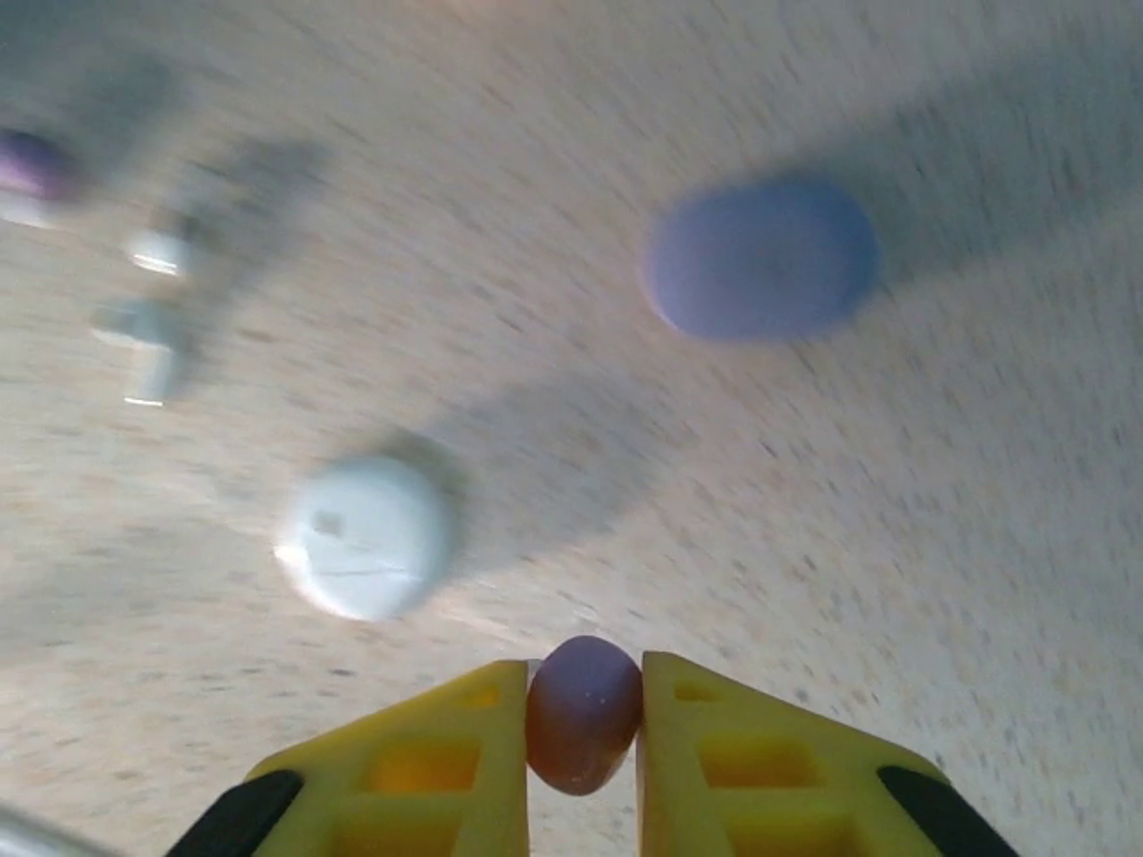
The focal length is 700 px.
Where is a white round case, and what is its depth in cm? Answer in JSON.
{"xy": [367, 536], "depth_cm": 19.8}
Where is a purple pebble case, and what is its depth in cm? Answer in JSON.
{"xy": [759, 259], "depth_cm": 17.7}
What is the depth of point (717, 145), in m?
0.198
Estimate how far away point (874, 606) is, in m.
0.216
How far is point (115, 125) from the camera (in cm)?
20.4
